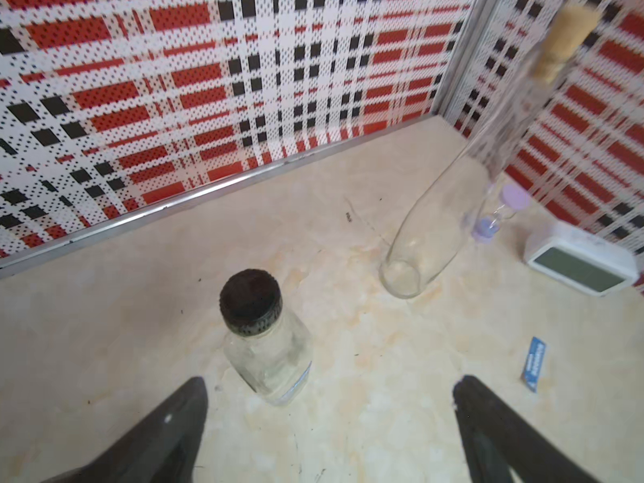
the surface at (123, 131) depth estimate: 40.0cm
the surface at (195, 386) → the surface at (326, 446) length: 30.0cm
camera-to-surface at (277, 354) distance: 17.7cm
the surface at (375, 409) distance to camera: 34.5cm
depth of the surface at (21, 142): 34.8cm
